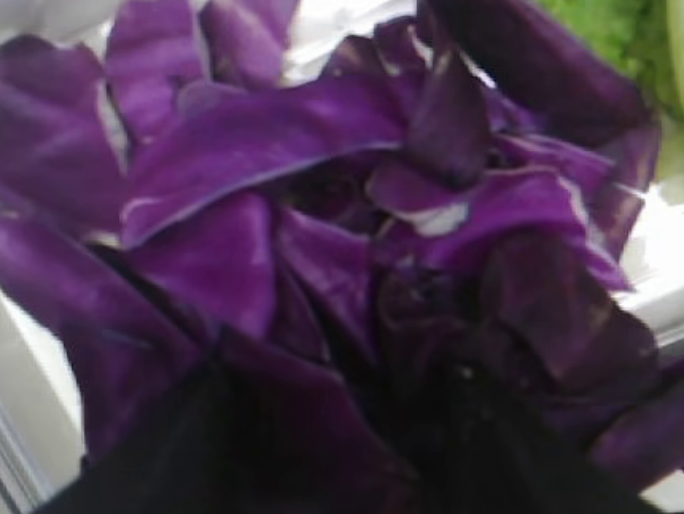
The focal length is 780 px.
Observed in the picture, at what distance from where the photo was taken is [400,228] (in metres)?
0.121

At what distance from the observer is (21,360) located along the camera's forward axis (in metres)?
0.162

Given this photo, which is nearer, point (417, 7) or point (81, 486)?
point (81, 486)

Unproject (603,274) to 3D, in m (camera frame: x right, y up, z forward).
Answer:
(0.045, -0.003, 0.135)

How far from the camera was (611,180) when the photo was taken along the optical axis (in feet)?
0.451

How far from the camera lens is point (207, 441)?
101mm

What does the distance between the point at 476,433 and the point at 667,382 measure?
0.053 m

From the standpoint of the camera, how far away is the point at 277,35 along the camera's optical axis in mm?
137

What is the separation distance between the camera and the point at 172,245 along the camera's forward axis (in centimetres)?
11.5

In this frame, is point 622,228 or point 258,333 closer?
point 258,333

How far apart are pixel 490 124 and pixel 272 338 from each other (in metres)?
0.048

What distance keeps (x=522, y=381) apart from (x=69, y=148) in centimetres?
8.1

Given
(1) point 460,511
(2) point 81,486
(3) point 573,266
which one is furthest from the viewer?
(3) point 573,266

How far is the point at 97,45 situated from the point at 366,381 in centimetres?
7.5

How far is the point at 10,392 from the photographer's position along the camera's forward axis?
6.24 inches

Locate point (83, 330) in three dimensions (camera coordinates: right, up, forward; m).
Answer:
(-0.038, -0.011, 0.114)

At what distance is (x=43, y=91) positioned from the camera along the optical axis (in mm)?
127

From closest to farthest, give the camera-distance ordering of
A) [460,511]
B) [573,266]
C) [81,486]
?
1. [81,486]
2. [460,511]
3. [573,266]

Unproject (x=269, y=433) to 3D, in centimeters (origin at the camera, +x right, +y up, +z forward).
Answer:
(-1.1, -2.6, 11.5)

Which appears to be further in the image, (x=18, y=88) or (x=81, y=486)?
(x=18, y=88)

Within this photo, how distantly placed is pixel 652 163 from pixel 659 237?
1.5cm

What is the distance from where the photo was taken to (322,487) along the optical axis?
0.114 m

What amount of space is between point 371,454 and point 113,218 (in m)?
0.050
